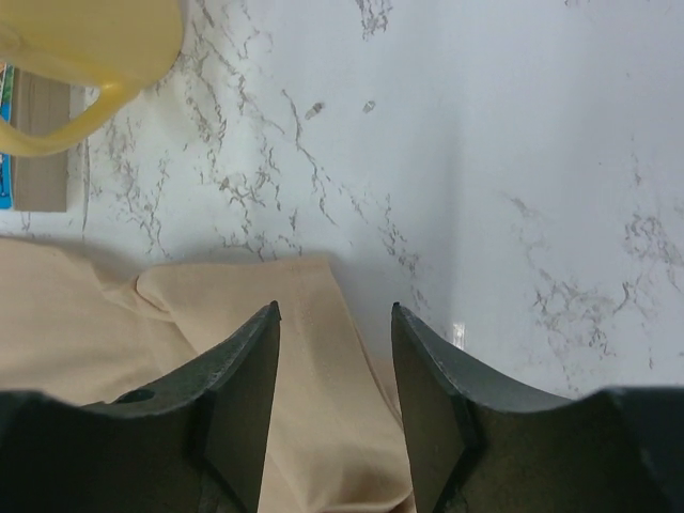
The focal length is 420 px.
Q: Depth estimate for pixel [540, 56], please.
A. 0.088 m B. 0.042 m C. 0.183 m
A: C
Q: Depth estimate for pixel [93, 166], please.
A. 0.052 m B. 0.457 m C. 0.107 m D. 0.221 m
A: D
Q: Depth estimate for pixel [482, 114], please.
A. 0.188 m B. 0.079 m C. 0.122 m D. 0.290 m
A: A
